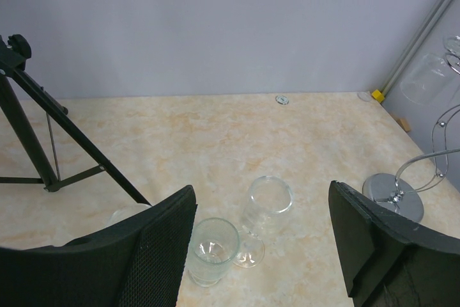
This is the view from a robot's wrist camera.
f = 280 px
**Question:** Say whether the arm needs to shift left or right to align with the tripod leg at (40, 96).
**Answer:** left

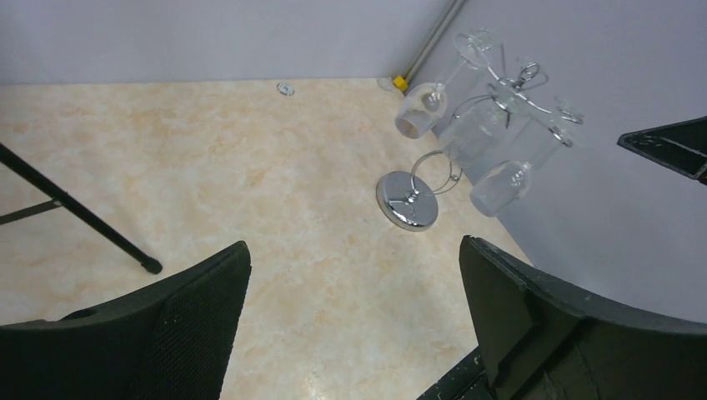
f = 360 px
**Question:** Say whether the arm needs to shift left or right to align with the thin black leg at (11, 160).
**Answer:** left

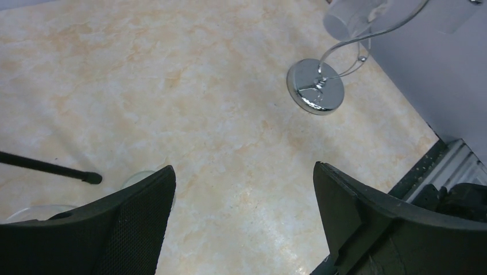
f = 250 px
**Question:** Say whether the arm needs to shift left or right to align with the thin black leg at (92, 177).
**Answer:** left

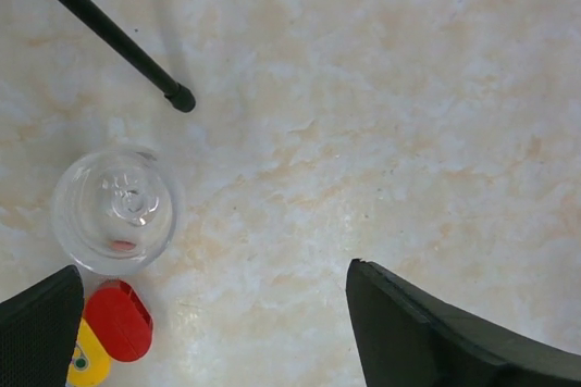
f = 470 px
**Question:** Say whether the arm needs to shift left or right to align with the tripod leg.
**Answer:** left

